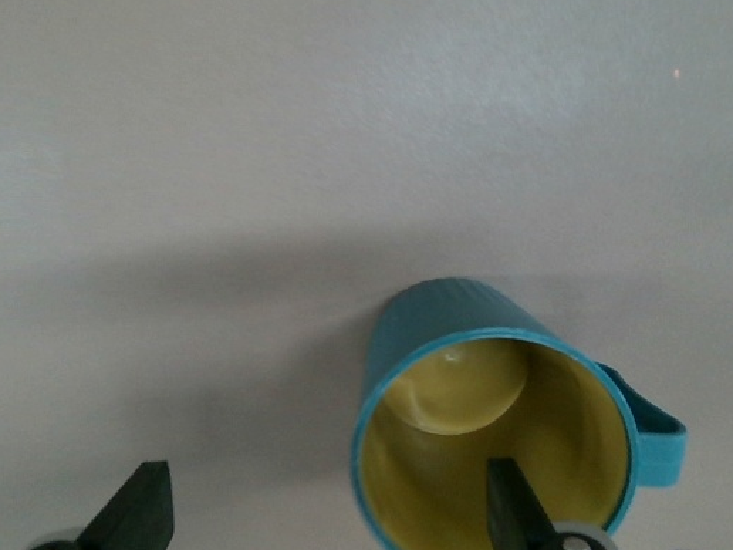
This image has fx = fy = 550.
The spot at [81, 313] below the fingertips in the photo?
no
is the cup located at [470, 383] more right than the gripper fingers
yes
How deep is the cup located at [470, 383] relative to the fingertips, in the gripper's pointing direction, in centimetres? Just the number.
7.2
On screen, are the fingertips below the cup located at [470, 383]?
yes
